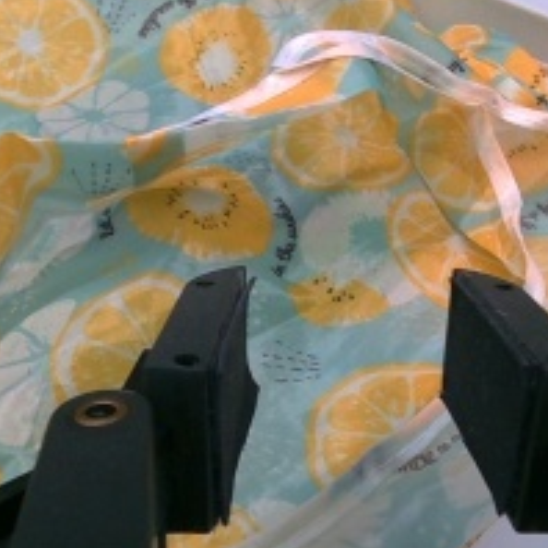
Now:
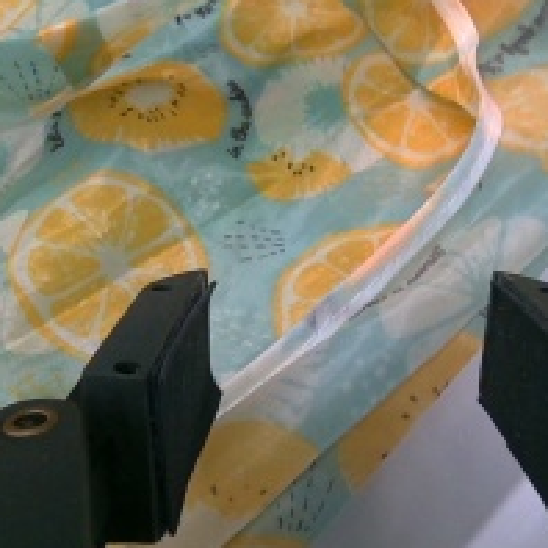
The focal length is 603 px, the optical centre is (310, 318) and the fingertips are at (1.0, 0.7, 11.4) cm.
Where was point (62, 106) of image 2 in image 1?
[120, 199]
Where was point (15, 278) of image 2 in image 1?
[56, 373]
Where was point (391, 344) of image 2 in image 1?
[452, 514]
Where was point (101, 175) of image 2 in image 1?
[153, 276]
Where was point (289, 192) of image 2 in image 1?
[327, 317]
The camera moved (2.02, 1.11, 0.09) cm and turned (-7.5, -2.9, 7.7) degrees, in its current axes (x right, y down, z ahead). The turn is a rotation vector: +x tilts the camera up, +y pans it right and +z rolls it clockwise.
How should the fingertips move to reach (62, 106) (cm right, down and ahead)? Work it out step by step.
Same point in image 1: (120, 199)
Lens distortion: small
Corrected for the turn = (120, 199) rotated by (7.5, 2.9, -7.7) degrees = (128, 143)
Shift in x = 128 - 62 = 66 px
Pixels from centre = 128 - 310 = -182 px
Depth = (focal length * move right - pixels from centre * move ahead) / shift = (603 * 2.02 - (-182) * 0.09) / 66 = (1218.06 - (-16.38)) / 66 = 1234.44 / 66 = 18.7 cm
Right of the camera = (x - centre x) * depth / focal length = (62 - 310) * 18.7 / 603 = -7.7 cm
Down from the camera = (y - centre y) * depth / focal length = (106 - 318) * 18.7 / 603 = -6.6 cm
Offset = (right, down, depth) - fingertips = (-7.7, -6.6, 18.7) - (1.0, 0.7, 11.4) = (-8.7, -7.3, 7.3) cm
If I closed now, would that point be between the fingertips? no
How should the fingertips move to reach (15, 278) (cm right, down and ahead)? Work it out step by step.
Same point in image 1: (56, 373)
Lens distortion: small
Corrected for the turn = (56, 373) rotated by (7.5, 2.9, -7.7) degrees = (97, 324)
Shift in x = 97 - 15 = 82 px
Pixels from centre = 97 - 310 = -213 px
Depth = (focal length * move right - pixels from centre * move ahead) / shift = (603 * 2.02 - (-213) * 0.09) / 82 = (1218.06 - (-19.17)) / 82 = 1237.23 / 82 = 15.1 cm
Right of the camera = (x - centre x) * depth / focal length = (15 - 310) * 15.1 / 603 = -7.4 cm
Down from the camera = (y - centre y) * depth / focal length = (278 - 318) * 15.1 / 603 = -1.0 cm
Offset = (right, down, depth) - fingertips = (-7.4, -1.0, 15.1) - (1.0, 0.7, 11.4) = (-8.4, -1.7, 3.7) cm
If I closed now, would that point be between the fingertips? no
